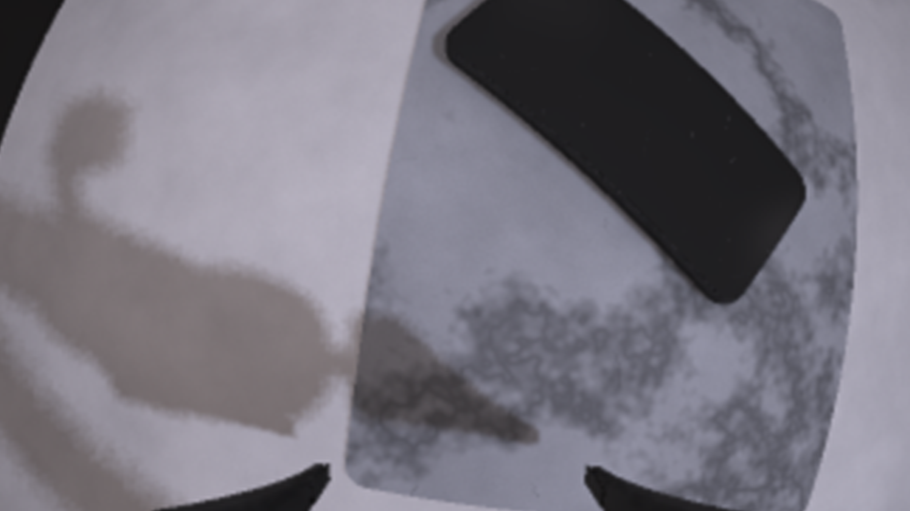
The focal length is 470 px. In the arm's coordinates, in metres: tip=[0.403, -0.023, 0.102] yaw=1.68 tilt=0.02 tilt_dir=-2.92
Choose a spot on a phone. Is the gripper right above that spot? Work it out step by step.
Phone: at (636, 119)
Where the gripper would land: (457, 455)
Offset right in the picture ≈ 0.065 m
Offset up in the picture ≈ 0.128 m
Picture right, in the arm's axes = (cos(yaw), sin(yaw)) = (cos(1.68), sin(1.68)) = (-0.109, 0.994)
Picture up, in the arm's axes = (-sin(yaw), cos(yaw)) = (-0.994, -0.109)
Move = offset right × picture right + offset up × picture up = 0.065 × (-0.109, 0.994) + 0.128 × (-0.994, -0.109) = (-0.134, 0.051) m
Target = tip + move = (0.403, -0.023) + (-0.134, 0.051) = (0.269, 0.028) m
Distance to move = √((-0.134)² + 0.051²) = 0.143 m
Lined up (within 0.02 m)? 0.143 ≥ 0.02, so no
